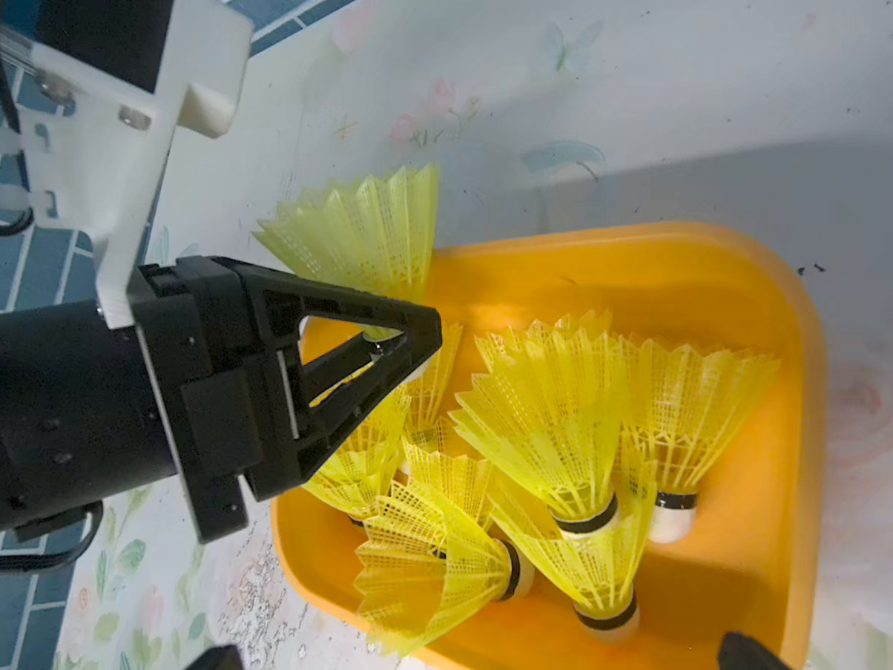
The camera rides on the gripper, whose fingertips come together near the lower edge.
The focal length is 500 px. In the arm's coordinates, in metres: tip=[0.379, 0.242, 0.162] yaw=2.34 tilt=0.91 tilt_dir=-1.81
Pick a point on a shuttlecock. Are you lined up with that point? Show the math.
Shuttlecock: at (366, 231)
Spot straight below the gripper: (667, 587)
Offset right in the picture ≈ -0.082 m
Offset up in the picture ≈ 0.132 m
Picture right, in the arm's axes = (cos(yaw), sin(yaw)) = (cos(2.34), sin(2.34)) = (-0.696, 0.718)
Picture up, in the arm's axes = (-sin(yaw), cos(yaw)) = (-0.718, -0.696)
Move = offset right × picture right + offset up × picture up = -0.082 × (-0.696, 0.718) + 0.132 × (-0.718, -0.696) = (-0.038, -0.151) m
Target = tip + move = (0.379, 0.242) + (-0.038, -0.151) = (0.341, 0.091) m
Length of the move = √((-0.038)² + (-0.151)²) = 0.156 m
Lined up (within 0.02 m)? 0.156 ≥ 0.02, so no
